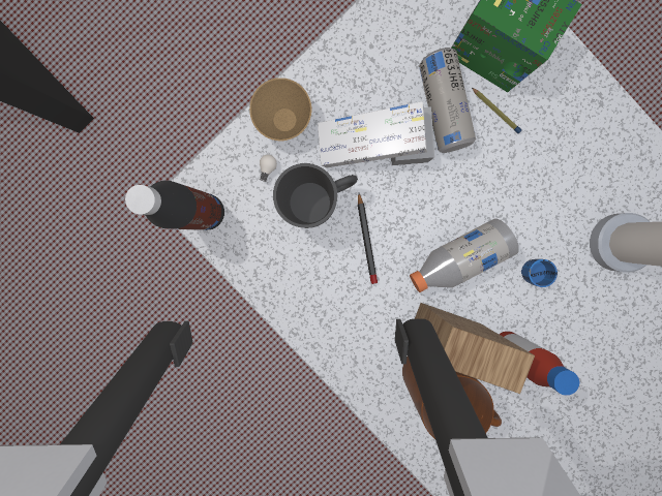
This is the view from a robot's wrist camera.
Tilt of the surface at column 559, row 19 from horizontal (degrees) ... 0
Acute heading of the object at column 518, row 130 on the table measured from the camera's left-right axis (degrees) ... 42
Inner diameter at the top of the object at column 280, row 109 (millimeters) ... 83
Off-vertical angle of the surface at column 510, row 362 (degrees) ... 90
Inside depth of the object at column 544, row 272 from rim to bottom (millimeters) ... 21
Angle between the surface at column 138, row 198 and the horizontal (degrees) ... 0
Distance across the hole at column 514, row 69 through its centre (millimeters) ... 29
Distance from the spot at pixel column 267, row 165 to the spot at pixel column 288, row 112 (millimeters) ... 93
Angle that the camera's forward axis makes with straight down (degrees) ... 2
